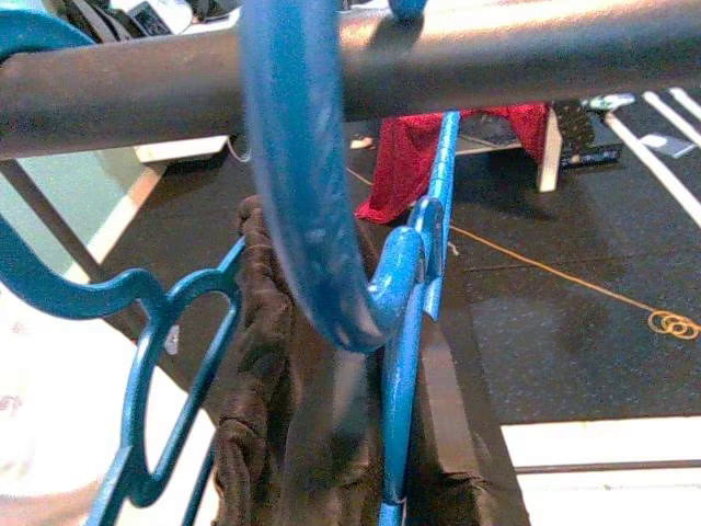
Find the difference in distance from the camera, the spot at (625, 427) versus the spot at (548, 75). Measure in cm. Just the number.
80.7

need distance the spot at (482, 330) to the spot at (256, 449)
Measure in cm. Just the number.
104.0

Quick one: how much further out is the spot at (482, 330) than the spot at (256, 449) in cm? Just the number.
97.8

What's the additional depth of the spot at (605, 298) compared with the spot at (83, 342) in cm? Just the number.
70.0

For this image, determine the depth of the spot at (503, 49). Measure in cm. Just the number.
6.6

